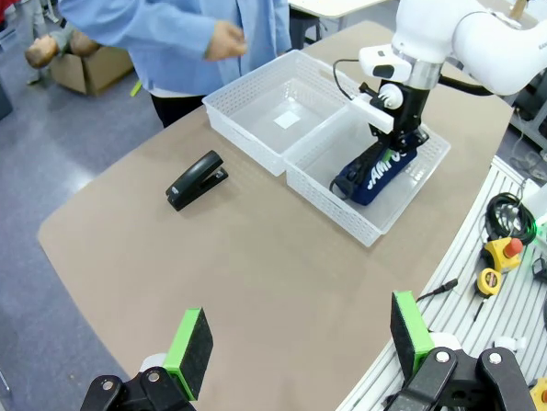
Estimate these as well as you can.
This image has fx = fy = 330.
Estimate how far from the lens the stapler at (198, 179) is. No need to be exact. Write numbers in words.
Fifty-six centimetres
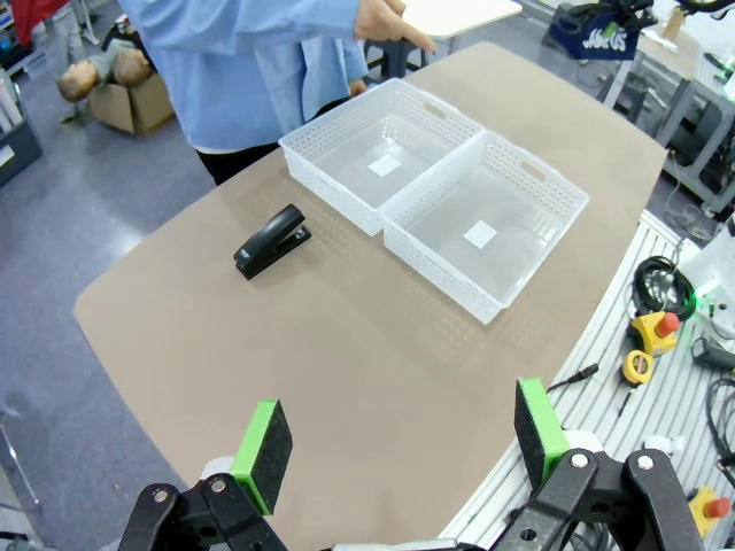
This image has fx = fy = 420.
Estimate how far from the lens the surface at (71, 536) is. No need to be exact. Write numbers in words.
One hundred two centimetres
